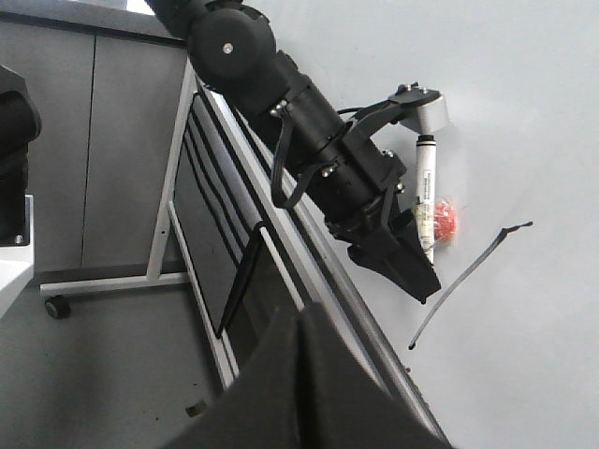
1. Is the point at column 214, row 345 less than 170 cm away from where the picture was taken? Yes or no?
yes
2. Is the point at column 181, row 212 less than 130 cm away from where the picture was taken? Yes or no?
yes
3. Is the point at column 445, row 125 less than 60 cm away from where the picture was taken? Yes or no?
yes
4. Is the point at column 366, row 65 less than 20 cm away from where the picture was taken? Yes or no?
no
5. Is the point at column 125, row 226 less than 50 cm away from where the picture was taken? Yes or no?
no
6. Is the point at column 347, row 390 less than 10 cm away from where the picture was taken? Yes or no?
yes
